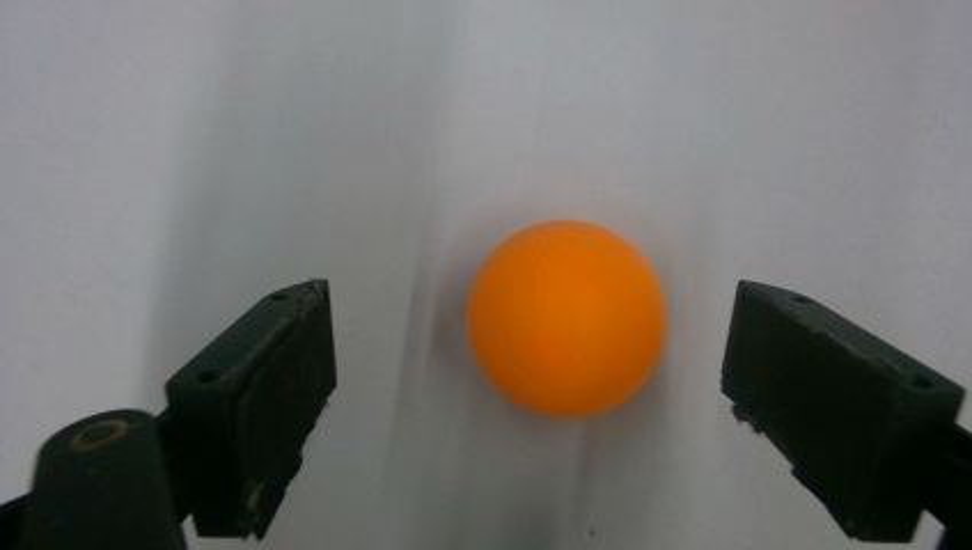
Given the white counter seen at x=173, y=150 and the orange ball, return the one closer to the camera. orange ball
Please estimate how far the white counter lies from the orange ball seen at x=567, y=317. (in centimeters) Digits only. 12.6
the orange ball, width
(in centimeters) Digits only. 3.9
